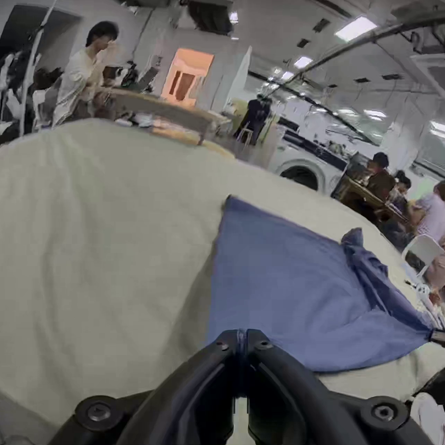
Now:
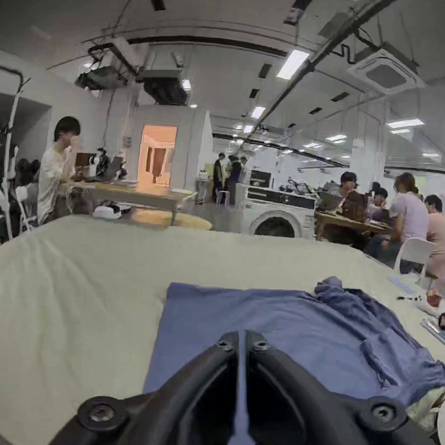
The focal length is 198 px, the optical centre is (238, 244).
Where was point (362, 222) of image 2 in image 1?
[383, 202]
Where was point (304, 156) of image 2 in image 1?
[336, 120]
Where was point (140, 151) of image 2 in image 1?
[168, 72]
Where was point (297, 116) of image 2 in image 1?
[341, 79]
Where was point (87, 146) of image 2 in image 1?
[117, 57]
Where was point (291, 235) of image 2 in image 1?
[315, 187]
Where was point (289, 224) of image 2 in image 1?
[314, 177]
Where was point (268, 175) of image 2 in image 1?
[295, 126]
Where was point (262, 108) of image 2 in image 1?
[308, 60]
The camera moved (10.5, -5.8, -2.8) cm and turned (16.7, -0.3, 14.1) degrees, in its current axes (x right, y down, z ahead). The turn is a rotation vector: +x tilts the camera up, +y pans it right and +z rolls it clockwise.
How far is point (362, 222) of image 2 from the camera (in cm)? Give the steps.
In image 1: (383, 202)
Lens distortion: too large to triangulate
Estimated depth ≈ 155.4 cm
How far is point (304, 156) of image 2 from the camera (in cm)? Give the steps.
In image 1: (336, 120)
Lens distortion: too large to triangulate
Estimated depth ≈ 766.5 cm
